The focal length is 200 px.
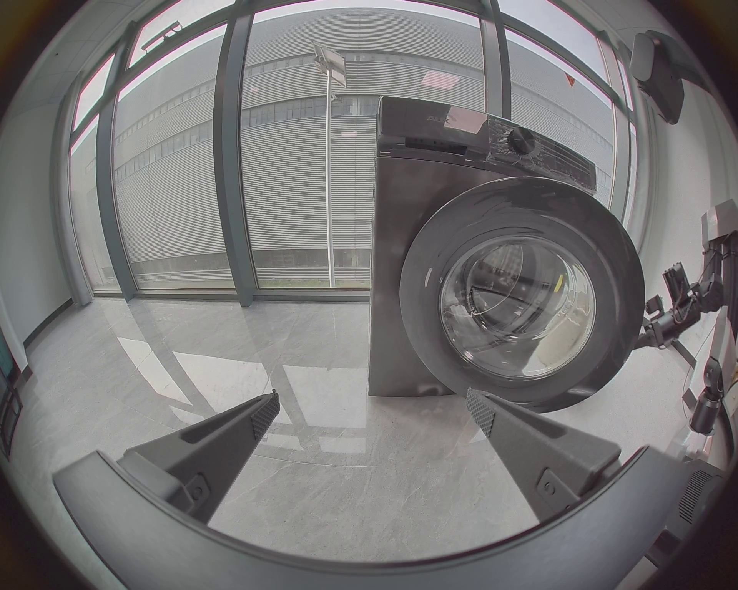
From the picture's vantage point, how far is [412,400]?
659 millimetres

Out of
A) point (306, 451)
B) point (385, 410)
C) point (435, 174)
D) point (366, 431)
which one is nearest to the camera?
point (435, 174)

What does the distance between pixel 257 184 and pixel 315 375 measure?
107.8cm

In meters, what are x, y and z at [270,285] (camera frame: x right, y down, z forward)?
(-0.676, -0.060, 1.293)

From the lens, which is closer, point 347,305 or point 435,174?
point 435,174

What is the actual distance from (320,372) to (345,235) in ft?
2.498

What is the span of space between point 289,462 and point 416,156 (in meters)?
0.818

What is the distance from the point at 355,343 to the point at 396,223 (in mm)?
676

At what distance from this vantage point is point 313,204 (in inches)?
41.41

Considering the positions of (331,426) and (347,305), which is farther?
(347,305)

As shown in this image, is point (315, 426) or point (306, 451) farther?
point (315, 426)

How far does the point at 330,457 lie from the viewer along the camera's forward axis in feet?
1.561

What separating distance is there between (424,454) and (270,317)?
1.024 meters

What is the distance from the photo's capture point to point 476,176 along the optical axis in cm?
33.1

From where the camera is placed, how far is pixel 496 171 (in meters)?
0.321

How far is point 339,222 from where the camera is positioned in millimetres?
1100

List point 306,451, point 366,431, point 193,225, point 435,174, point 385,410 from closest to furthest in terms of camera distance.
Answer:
point 435,174, point 306,451, point 366,431, point 385,410, point 193,225

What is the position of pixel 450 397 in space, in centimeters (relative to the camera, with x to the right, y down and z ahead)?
(30.7, 38.4, 66.5)

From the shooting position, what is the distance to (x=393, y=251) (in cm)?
41.3

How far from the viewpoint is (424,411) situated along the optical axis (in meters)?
0.621

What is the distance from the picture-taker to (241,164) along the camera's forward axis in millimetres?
915

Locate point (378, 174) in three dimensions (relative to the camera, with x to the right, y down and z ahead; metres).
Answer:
(0.020, -0.227, 0.342)

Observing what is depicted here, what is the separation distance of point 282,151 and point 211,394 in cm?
122.8
